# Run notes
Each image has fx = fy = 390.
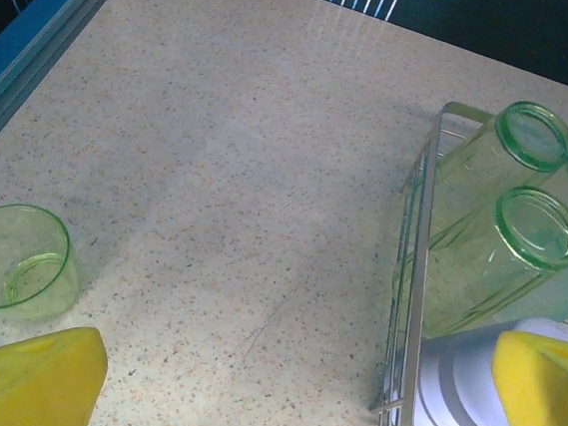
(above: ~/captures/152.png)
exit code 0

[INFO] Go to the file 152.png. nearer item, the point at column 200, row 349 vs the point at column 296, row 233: the point at column 200, row 349
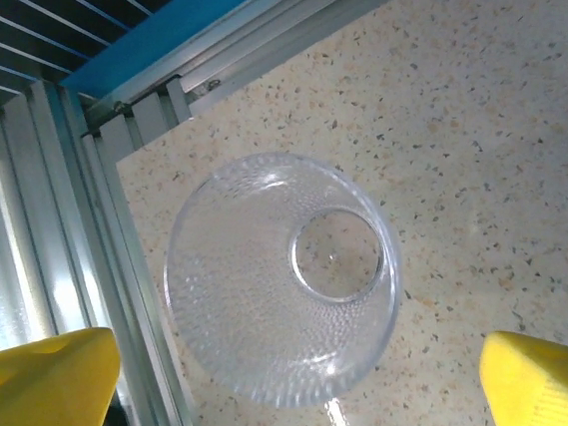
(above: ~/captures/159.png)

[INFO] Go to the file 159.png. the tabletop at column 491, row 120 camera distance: 6 inches
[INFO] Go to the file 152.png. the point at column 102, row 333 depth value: 12 inches
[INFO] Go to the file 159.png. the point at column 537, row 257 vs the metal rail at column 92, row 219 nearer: the point at column 537, row 257
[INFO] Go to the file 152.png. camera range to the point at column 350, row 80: 20 inches
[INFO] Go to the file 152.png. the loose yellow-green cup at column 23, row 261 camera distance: 13 inches
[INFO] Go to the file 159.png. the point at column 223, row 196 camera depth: 5 inches
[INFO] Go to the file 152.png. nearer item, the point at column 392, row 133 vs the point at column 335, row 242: the point at column 335, row 242
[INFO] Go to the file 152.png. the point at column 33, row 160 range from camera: 15 inches
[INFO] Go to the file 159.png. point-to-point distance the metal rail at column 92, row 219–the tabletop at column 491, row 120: 9 inches
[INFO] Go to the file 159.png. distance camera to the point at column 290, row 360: 5 inches
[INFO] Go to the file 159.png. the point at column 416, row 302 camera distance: 7 inches
